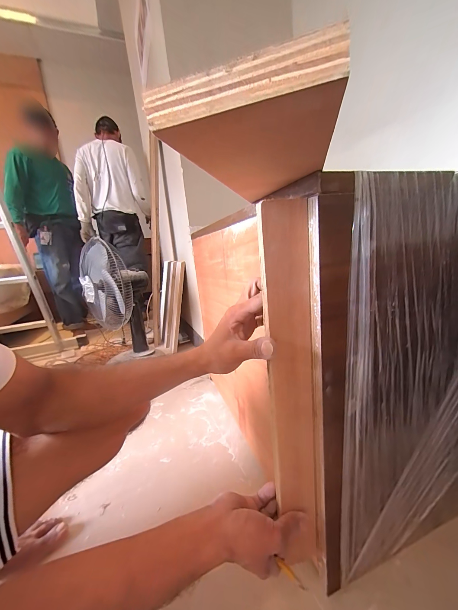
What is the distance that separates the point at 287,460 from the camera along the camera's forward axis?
0.32m

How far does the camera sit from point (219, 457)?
0.64 metres

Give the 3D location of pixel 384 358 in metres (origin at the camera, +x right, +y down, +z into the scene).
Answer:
(0.200, 0.069, 0.314)

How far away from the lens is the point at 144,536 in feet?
0.91

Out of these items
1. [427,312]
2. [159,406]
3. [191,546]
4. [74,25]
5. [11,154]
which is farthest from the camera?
[74,25]

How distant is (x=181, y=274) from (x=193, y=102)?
1.25 m

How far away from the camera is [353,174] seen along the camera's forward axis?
0.832ft

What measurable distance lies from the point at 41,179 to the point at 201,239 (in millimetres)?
1724

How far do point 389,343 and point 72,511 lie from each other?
2.356ft

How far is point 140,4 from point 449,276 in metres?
1.68

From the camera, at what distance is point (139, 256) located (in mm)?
1890

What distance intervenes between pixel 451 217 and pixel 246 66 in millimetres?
336

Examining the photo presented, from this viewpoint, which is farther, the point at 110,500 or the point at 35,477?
the point at 110,500

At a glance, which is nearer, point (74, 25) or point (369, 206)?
point (369, 206)

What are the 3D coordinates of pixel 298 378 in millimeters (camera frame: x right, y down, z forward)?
(83, 89, 293)

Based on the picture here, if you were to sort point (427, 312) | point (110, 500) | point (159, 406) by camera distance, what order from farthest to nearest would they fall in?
1. point (159, 406)
2. point (110, 500)
3. point (427, 312)

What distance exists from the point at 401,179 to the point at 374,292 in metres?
0.13

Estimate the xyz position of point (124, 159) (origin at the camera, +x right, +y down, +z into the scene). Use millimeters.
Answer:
(-727, -1006, 1692)

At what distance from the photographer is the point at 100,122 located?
169.5cm

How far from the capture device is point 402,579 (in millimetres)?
374

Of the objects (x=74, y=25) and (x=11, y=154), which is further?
(x=74, y=25)

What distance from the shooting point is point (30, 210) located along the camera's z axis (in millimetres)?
1603

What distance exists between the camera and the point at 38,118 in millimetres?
1550
